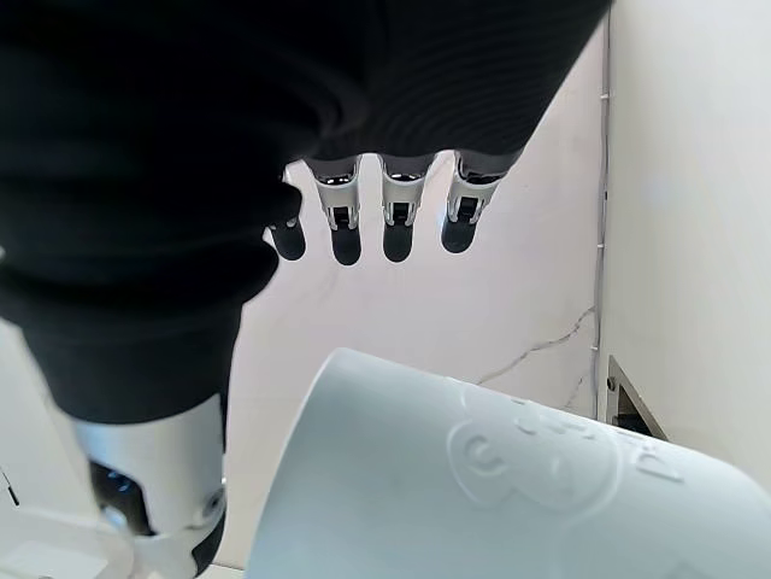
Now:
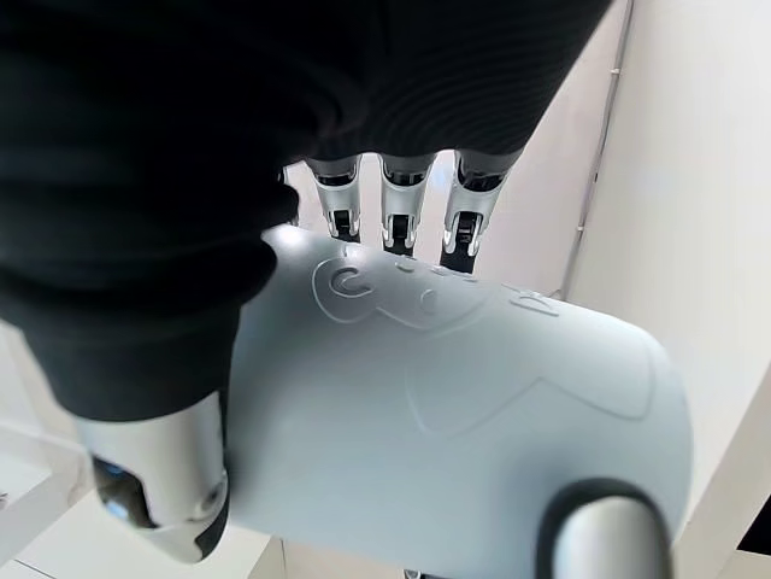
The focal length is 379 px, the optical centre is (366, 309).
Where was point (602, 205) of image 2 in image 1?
[618, 220]
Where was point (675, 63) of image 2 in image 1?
[663, 81]
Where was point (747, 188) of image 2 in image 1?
[766, 197]
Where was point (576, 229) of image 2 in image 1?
[596, 247]
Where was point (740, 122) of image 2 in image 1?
[743, 134]
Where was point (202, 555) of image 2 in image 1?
on the gripper
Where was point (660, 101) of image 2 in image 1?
[656, 118]
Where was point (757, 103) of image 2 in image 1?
[757, 114]
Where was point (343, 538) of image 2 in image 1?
out of view
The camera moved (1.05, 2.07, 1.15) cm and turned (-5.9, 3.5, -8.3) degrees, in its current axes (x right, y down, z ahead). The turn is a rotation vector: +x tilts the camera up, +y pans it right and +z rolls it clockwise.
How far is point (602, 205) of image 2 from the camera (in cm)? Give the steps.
Match in image 1: (618, 220)
Lens distortion: small
With the camera's turn undone = (618, 220) rotated by (5.9, -3.5, 8.3) degrees = (604, 218)
Parallax in y = 218 − 205 = 13 px
Pixels from centre = 218 − 309 = -91 px
Depth = (focal length × move down − pixels from centre × move ahead) ÷ parallax = (379 × 2.07 − (-91) × 1.15) ÷ 13 = (784.53 − (-104.65)) ÷ 13 = 889.18 ÷ 13 = 68.4 cm
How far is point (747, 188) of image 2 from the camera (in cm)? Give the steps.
Match in image 1: (766, 197)
Lens distortion: small
With the camera's turn undone = (766, 197) rotated by (5.9, -3.5, 8.3) degrees = (744, 218)
Parallax in y = 218 − 188 = 30 px
Pixels from centre = 218 − 309 = -91 px
Depth = (focal length × move down − pixels from centre × move ahead) ÷ parallax = (379 × 2.07 − (-91) × 1.15) ÷ 30 = (784.53 − (-104.65)) ÷ 30 = 889.18 ÷ 30 = 29.6 cm
